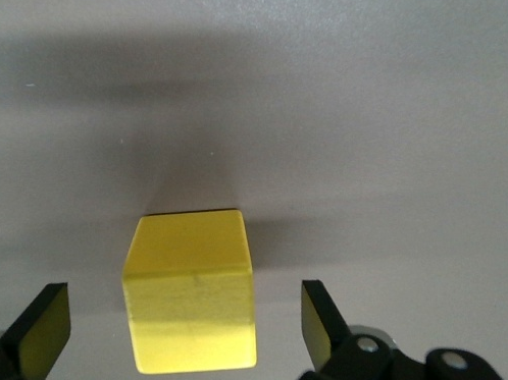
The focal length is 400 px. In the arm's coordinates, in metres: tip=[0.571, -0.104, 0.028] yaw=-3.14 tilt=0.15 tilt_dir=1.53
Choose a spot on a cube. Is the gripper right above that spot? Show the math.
Cube: pixel (189, 291)
Where the gripper would land: (185, 288)
Error right in the picture ≈ 0.002 m
Error up in the picture ≈ 0.009 m
Picture right, in the arm's axes = (cos(yaw), sin(yaw)) = (cos(-3.14), sin(-3.14)) = (-1.000, -0.002)
Picture up, in the arm's axes = (-sin(yaw), cos(yaw)) = (0.002, -1.000)
Move = error right × picture right + error up × picture up = 0.002 × (-1.000, -0.002) + 0.009 × (0.002, -1.000) = (-0.002, -0.009) m
Goal = tip + move = (0.571, -0.104) + (-0.002, -0.009) = (0.569, -0.113) m
Length of the move = √((-0.002)² + (-0.009)²) = 0.009 m
Lined up (within 0.02 m)? 0.009 < 0.02, so yes
